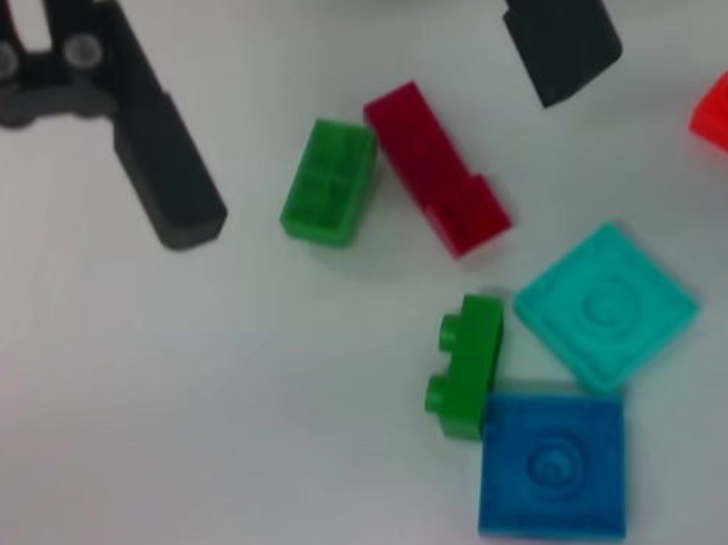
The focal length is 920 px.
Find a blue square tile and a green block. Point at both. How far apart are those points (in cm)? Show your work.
Blue square tile: at (553, 475), depth ≈ 20.6 cm
Green block: at (322, 208), depth ≈ 23.4 cm
Offset across the image ≈ 8.4 cm
Depth offset = 23.4 - 20.6 = 2.8 cm
Distance = √(offset across the image² + depth offset²) = √(8.4² + 2.8²) = 8.9 cm
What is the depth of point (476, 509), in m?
0.213
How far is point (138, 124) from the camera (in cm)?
12.9
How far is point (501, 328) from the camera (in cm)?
22.2
